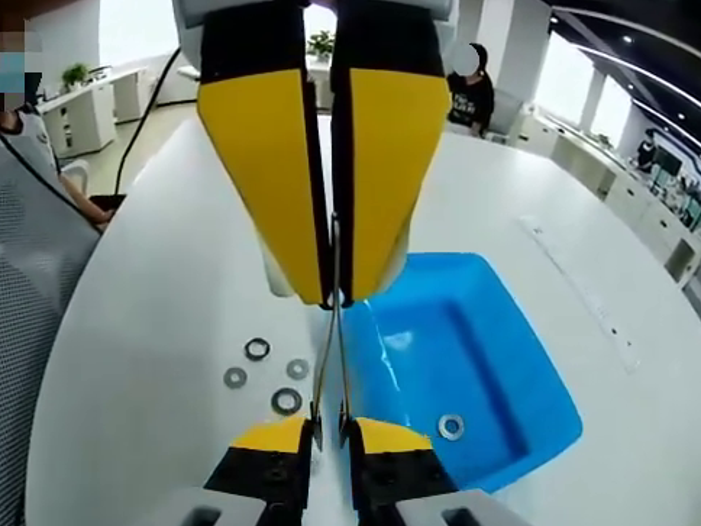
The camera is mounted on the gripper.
The range from the camera to the spot at column 106, row 90 is 2.11m.
Along the camera's viewing axis, the spot at column 173, row 239 is 0.28m out.
In camera coordinates, the spot at column 488, row 48 has a depth of 3.07m.
The straight-line distance between the spot at column 147, row 73 and the spot at column 126, row 120 is 0.72m.
